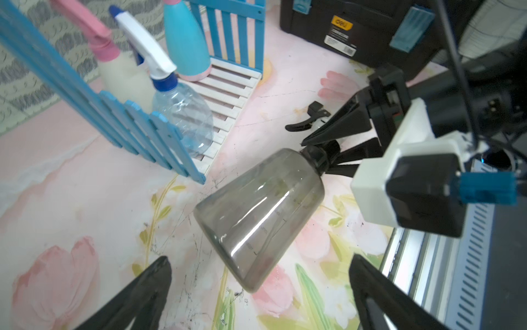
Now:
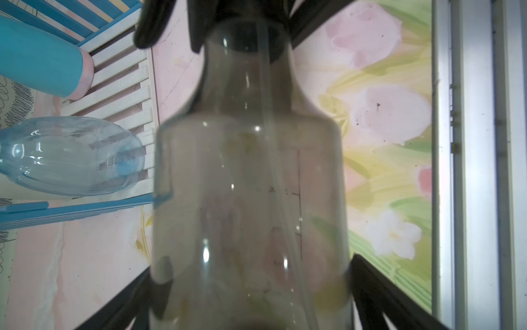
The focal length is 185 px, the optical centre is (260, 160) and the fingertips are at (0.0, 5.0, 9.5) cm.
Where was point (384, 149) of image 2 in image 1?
[355, 250]
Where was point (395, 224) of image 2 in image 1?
[343, 300]
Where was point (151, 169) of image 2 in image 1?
[209, 158]
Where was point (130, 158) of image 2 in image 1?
[198, 141]
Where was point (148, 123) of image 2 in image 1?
[224, 130]
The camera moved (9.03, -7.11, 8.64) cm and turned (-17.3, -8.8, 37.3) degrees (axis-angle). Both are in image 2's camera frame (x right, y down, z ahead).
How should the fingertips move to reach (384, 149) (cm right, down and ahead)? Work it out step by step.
In image 1: (355, 250)
Lens distortion: small, but non-square pixels can throw off triangulation
Depth by eye ≈ 18.7 cm
Right of the camera = (x − centre x) × depth ÷ focal length = (384 − 260) × 18.7 ÷ 185 = 12.5 cm
Down from the camera = (y − centre y) × depth ÷ focal length = (149 − 160) × 18.7 ÷ 185 = -1.1 cm
From the fingertips = (right, down, depth) − fingertips = (12.5, -1.1, 18.7) − (0.0, 5.0, 9.5) = (12.5, -6.1, 9.2) cm
Would closing now pinch that exact spot? no
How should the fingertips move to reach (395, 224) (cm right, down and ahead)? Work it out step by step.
In image 1: (343, 300)
Lens distortion: small, but non-square pixels can throw off triangulation
Depth by eye ≈ 17.9 cm
Right of the camera ≈ 13.2 cm
Down from the camera ≈ 5.8 cm
From the fingertips = (right, down, depth) − fingertips = (13.2, 5.8, 17.9) − (0.0, 5.0, 9.5) = (13.2, 0.8, 8.4) cm
Would closing now pinch that exact spot? no
